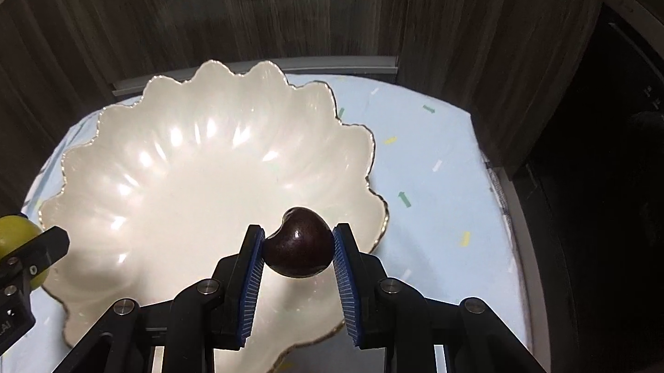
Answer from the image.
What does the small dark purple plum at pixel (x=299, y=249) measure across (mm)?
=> Something like 24 mm.
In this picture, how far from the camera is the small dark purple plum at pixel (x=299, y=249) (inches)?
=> Estimated at 4.1 in.
